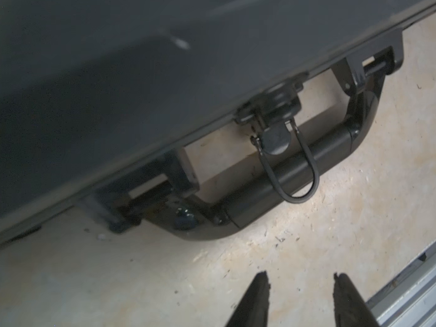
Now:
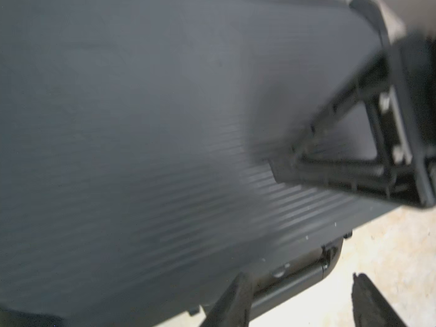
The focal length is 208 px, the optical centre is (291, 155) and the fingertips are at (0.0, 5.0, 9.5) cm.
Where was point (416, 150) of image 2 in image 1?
out of view
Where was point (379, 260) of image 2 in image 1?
[427, 119]
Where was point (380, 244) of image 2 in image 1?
[430, 96]
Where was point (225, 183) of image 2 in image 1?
out of view
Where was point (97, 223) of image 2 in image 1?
out of view
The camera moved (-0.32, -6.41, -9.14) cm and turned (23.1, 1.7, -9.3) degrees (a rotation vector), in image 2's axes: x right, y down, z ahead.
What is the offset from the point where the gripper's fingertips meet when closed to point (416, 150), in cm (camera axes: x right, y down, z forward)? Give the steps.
In image 1: out of view, so can't triangulate
Depth ≈ 8.0 cm
Right of the camera = (x − centre x) × depth ÷ focal length = (416 − 291) × 8.0 ÷ 208 = 4.8 cm
Down from the camera = (y − centre y) × depth ÷ focal length = (150 − 155) × 8.0 ÷ 208 = -0.2 cm
Offset = (right, down, depth) − fingertips = (4.8, -0.2, 8.0) − (0.0, 5.0, 9.5) = (4.8, -5.2, -1.5) cm
Is that point where the fingertips would close? no
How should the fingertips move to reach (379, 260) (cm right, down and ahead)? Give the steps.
In image 1: (427, 119)
Lens distortion: small
Without the rotation = (427, 119) rotated by (-23.1, -1.7, 9.3) degrees = (420, 226)
Parallax in x = 420 − 379 = 41 px
Pixels from centre = 420 − 291 = 129 px
Depth = (focal length × move right − pixels from centre × move ahead) ÷ parallax = (208 × (-0.32) − 129 × (-9.14)) ÷ 41 = (-66.56 − (-1179.06)) ÷ 41 = 1112.5 ÷ 41 = 27.1 cm
Right of the camera ≈ 11.4 cm
Down from the camera ≈ 12.9 cm
Offset = (right, down, depth) − fingertips = (11.4, 12.9, 27.1) − (0.0, 5.0, 9.5) = (11.4, 7.9, 17.6) cm
Is that point where the fingertips would close? no
